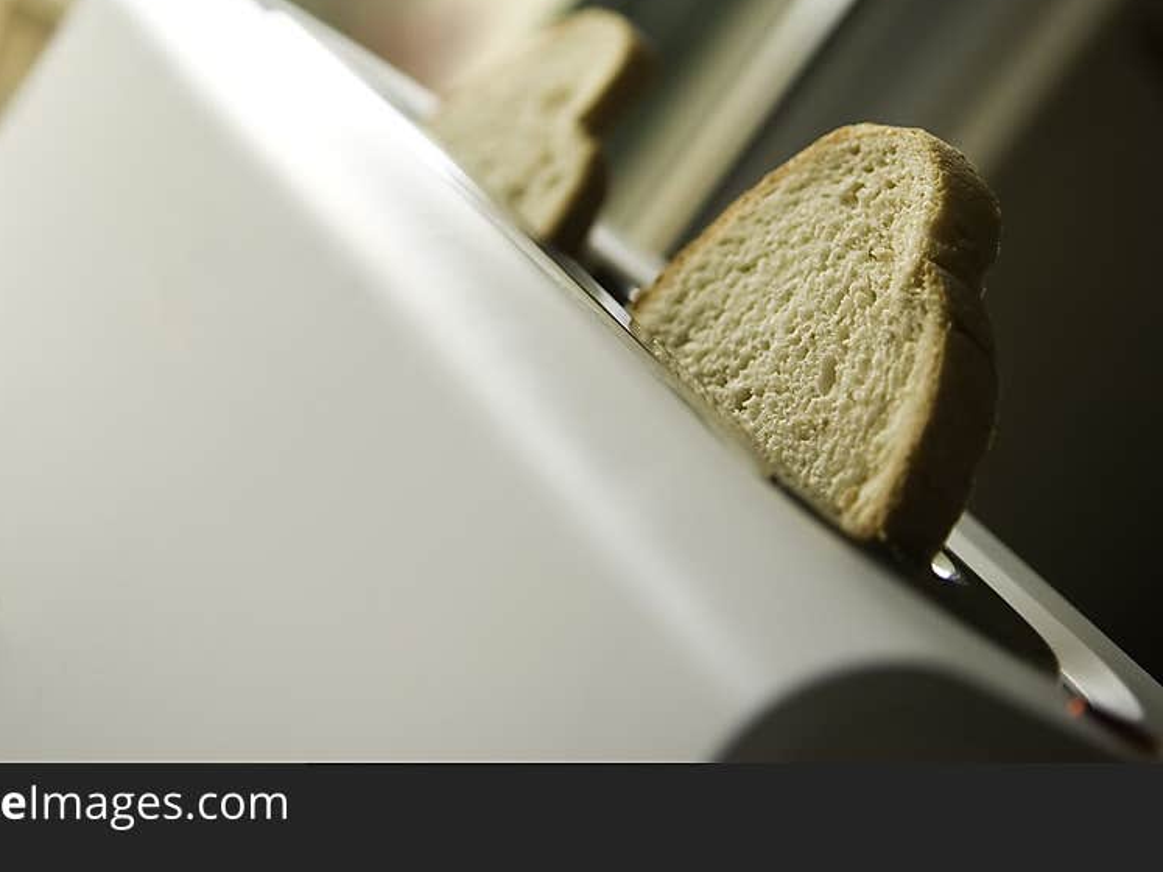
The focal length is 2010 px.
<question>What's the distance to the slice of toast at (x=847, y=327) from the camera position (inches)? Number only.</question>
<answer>15</answer>
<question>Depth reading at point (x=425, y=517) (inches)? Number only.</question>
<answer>13</answer>
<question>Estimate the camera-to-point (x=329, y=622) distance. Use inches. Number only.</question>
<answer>13</answer>
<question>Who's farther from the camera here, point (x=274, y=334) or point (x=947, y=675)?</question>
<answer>point (x=274, y=334)</answer>
